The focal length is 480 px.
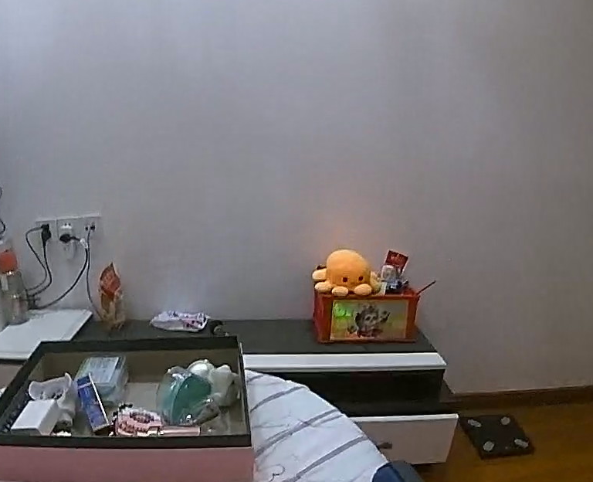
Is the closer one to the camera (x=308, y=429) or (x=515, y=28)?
(x=308, y=429)

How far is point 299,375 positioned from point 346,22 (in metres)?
1.163

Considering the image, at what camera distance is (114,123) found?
1496 mm

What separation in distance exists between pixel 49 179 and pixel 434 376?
4.699 feet

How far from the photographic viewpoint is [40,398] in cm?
47.0

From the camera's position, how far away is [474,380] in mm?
1824

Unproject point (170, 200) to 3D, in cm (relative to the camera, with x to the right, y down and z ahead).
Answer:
(-41.8, -14.1, 156.9)

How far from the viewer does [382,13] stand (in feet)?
5.041

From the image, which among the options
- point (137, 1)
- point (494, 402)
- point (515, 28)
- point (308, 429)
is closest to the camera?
point (308, 429)

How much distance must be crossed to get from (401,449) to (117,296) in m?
1.060

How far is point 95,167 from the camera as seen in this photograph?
1.514 metres

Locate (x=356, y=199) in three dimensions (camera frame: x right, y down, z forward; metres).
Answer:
(0.209, -0.144, 1.641)

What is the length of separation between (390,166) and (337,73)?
1.173ft

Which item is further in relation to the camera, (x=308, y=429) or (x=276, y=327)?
(x=276, y=327)

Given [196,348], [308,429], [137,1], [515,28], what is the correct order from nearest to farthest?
[308,429] < [196,348] < [137,1] < [515,28]

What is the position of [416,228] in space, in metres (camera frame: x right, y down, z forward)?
(0.435, -0.057, 1.685)

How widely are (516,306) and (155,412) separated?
166.2 centimetres

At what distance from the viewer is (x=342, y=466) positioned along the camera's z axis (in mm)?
444

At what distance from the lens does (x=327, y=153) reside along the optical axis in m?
1.602

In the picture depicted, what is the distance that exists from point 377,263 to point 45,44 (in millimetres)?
1395

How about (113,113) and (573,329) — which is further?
(573,329)

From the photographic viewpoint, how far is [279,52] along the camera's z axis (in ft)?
4.994

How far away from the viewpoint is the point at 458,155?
165.4cm
